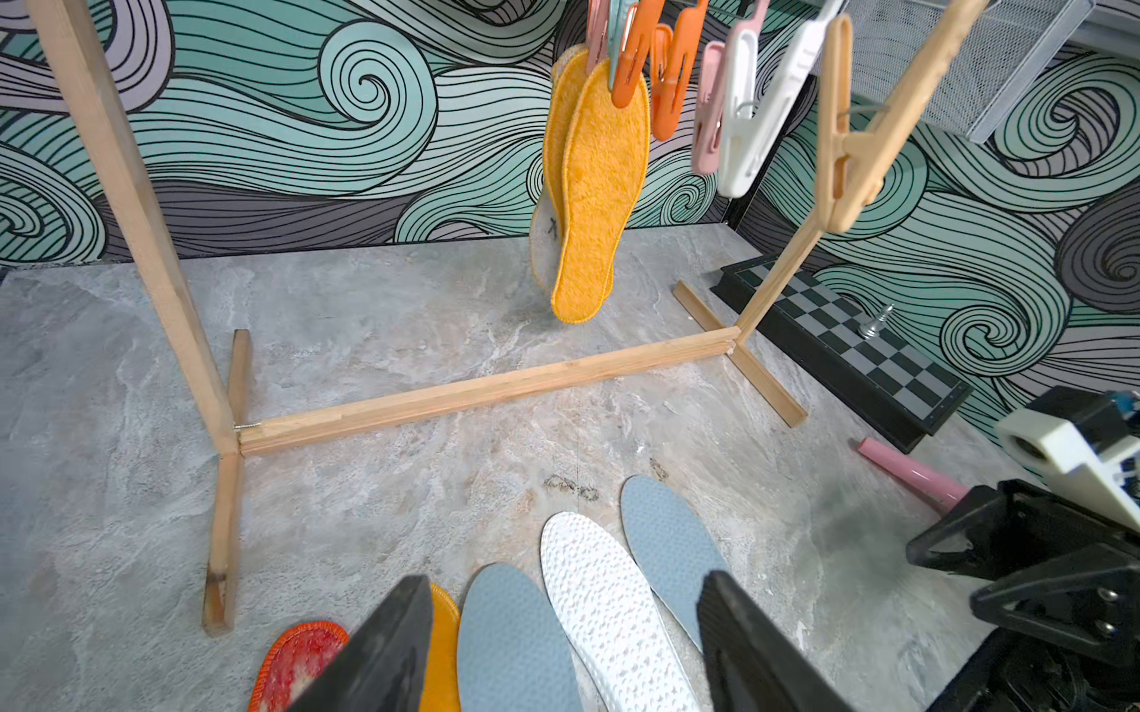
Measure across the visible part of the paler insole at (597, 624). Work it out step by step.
Actual span ≈ 7.8 cm
Edges: (567, 637), (653, 601)
Span in the image = sqrt((653 - 567)^2 + (637 - 601)^2) = 93 px
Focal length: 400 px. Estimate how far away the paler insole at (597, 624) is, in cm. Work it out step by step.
Distance from the camera = focal length * actual span / span in the image = 400 * 7.8 / 93 = 33.5 cm
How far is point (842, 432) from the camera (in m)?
0.533
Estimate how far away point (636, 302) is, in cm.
63.3
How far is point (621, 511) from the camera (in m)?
0.388
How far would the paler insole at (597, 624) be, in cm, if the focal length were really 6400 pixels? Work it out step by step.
Distance from the camera = focal length * actual span / span in the image = 6400 * 7.8 / 93 = 536.8 cm
